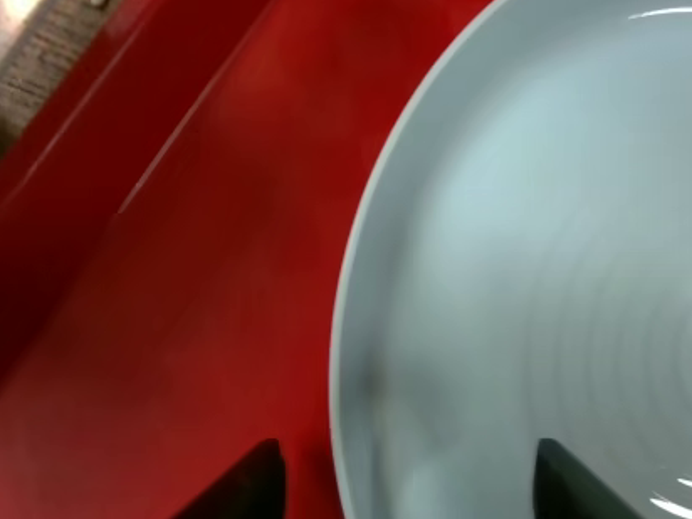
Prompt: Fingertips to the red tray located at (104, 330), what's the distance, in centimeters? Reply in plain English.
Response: The separation between the fingertips and the red tray measures 6.5 cm.

